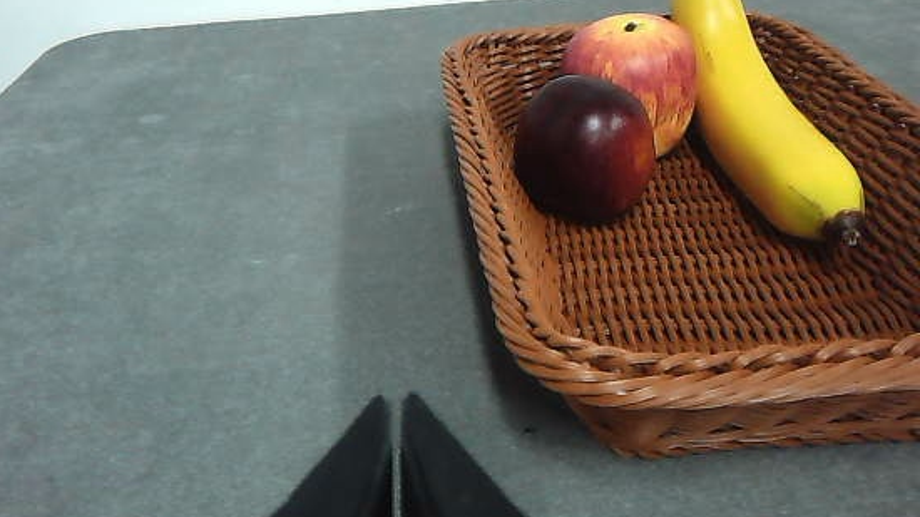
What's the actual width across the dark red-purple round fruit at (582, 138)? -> Around 2.5 inches, I'd say.
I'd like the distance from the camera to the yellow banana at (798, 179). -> I'd say 12.4 inches.
